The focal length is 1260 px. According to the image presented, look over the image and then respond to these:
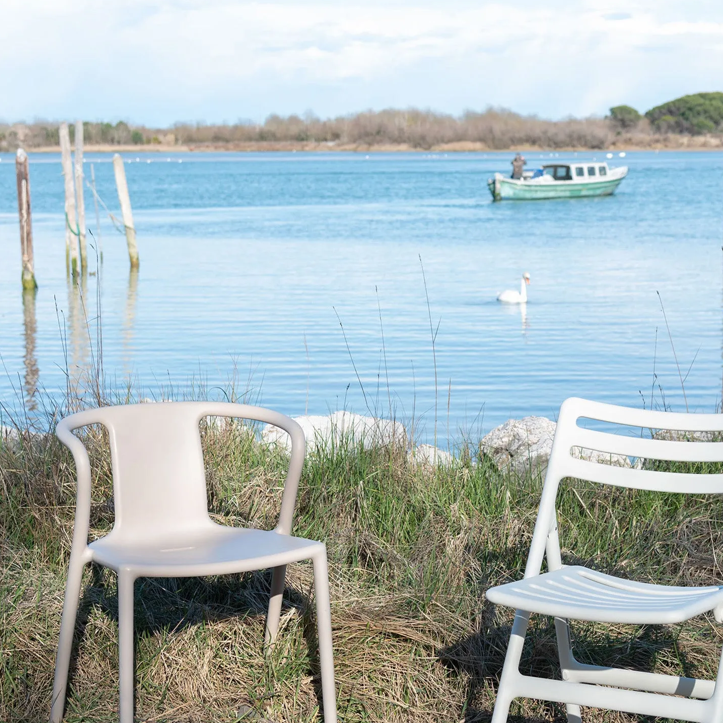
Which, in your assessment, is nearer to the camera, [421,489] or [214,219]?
[421,489]

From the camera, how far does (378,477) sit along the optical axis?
5.23 meters

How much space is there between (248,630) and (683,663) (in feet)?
4.71

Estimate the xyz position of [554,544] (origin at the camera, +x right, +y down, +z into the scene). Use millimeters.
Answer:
(567, 537, 3705)

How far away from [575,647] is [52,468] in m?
2.17

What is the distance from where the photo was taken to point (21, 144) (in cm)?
2231

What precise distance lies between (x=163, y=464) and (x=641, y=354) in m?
11.9

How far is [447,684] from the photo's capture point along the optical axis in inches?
161

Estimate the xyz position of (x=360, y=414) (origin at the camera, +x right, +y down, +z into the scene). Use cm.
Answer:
(0, 41, 976)

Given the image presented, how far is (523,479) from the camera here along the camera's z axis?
5.36 m

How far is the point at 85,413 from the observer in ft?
12.6

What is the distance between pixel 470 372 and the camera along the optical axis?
13868mm

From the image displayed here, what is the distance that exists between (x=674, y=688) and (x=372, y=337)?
43.2 feet

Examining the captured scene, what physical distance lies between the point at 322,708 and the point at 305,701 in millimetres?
210

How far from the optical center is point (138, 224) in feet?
137

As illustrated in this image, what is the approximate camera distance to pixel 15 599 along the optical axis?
430 cm

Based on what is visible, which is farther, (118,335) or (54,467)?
(118,335)

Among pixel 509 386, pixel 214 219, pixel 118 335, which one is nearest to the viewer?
pixel 509 386

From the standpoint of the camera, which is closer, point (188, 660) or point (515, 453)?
point (188, 660)

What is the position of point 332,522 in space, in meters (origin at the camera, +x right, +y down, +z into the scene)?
(-0.11, 0.63, 4.90)

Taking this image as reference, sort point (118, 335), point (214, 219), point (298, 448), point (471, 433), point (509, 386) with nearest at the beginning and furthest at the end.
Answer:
point (298, 448) → point (471, 433) → point (509, 386) → point (118, 335) → point (214, 219)

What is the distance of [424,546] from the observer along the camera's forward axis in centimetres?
469

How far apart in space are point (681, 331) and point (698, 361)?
8.07ft
